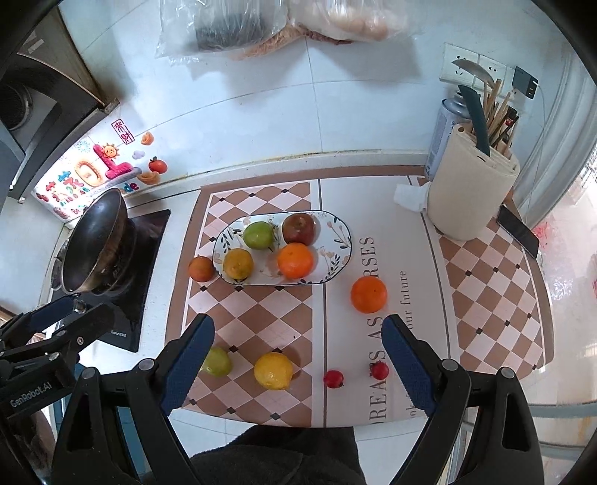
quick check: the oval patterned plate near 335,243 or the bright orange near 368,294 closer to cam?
the bright orange
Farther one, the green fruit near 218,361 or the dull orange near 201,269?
the dull orange
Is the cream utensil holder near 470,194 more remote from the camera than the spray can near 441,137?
no
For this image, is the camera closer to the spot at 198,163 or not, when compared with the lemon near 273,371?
no
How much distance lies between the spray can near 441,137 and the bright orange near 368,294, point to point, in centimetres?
36.4 centimetres
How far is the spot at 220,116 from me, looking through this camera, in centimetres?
41.8 centimetres
